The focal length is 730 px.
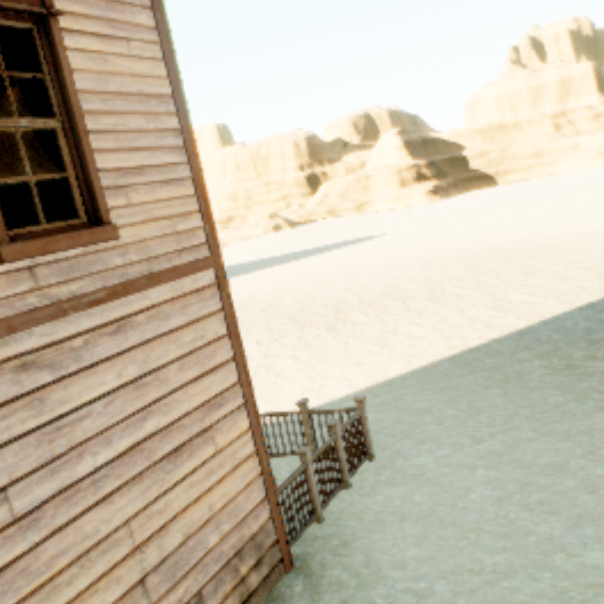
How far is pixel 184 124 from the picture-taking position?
756 cm

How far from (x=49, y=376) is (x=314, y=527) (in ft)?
15.9

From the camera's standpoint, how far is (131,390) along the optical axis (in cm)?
635

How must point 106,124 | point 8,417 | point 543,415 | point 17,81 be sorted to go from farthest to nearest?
point 543,415 > point 106,124 > point 17,81 > point 8,417

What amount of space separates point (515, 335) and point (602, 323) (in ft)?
6.29

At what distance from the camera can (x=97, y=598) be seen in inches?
222

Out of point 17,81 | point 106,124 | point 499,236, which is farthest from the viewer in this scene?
point 499,236

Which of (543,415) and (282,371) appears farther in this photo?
(282,371)

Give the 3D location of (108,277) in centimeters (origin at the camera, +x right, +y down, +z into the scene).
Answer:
(-163, -18, 630)

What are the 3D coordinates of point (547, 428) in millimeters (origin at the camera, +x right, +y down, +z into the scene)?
(3753, 1968, 10932)

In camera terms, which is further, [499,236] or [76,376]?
[499,236]

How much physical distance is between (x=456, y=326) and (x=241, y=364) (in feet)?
40.7

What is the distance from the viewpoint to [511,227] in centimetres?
4169

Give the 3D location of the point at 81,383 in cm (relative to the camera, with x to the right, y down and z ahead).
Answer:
(-175, 67, 584)

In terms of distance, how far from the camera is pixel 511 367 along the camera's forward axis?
47.8ft

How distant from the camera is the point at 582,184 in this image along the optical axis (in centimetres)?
6666

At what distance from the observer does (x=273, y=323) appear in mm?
25901

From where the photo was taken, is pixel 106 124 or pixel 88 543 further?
pixel 106 124

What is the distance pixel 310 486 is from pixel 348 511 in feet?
2.30

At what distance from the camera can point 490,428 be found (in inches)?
450

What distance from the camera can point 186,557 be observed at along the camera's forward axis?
6690mm

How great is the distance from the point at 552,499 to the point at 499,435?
243cm

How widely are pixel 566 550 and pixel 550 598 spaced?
0.91 meters
